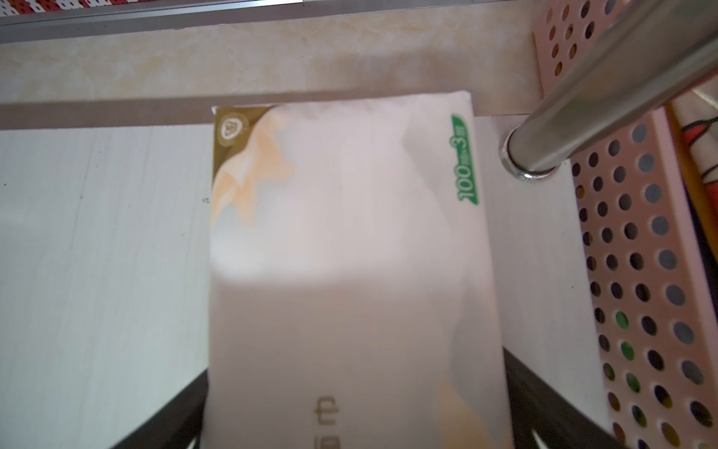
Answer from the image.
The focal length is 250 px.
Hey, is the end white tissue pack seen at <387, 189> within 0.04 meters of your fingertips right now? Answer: nope
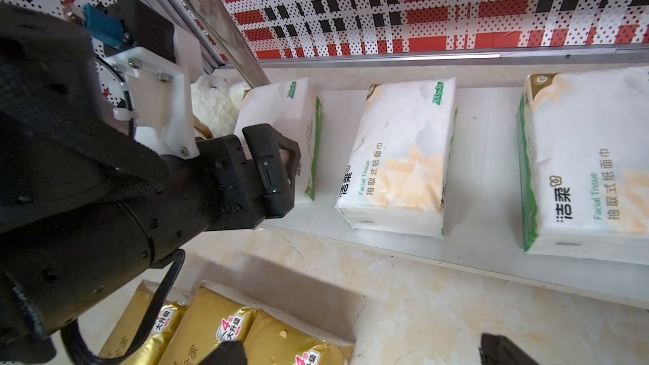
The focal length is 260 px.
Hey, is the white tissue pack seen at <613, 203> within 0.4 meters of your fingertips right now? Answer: yep
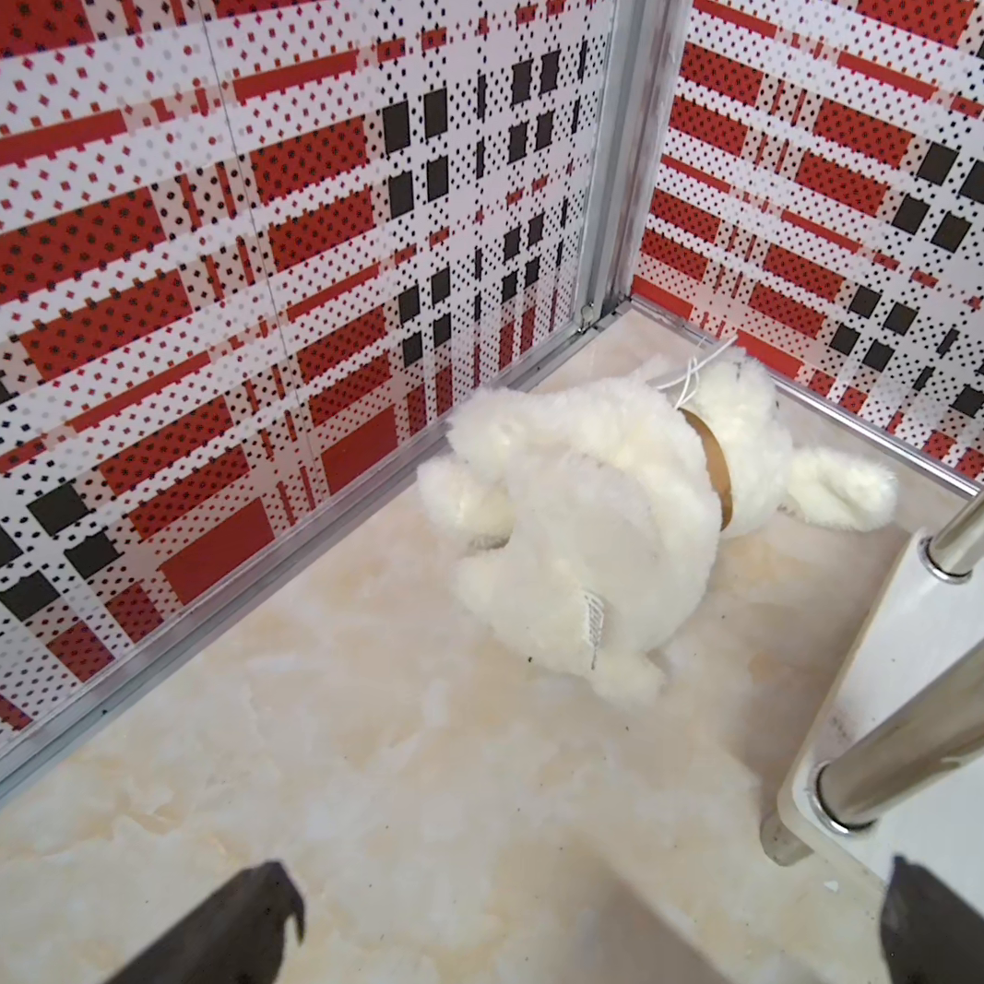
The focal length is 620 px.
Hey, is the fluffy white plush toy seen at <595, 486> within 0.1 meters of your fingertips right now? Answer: nope
